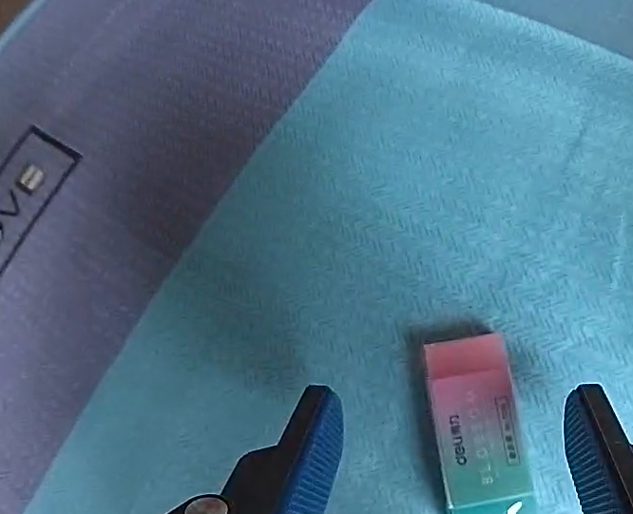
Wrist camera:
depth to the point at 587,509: 8.9cm
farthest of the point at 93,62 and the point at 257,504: The point at 93,62
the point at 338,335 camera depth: 15.2cm
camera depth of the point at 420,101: 17.3cm
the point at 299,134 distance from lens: 17.9cm
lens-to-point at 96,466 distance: 15.5cm
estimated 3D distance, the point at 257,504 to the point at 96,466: 9.2cm
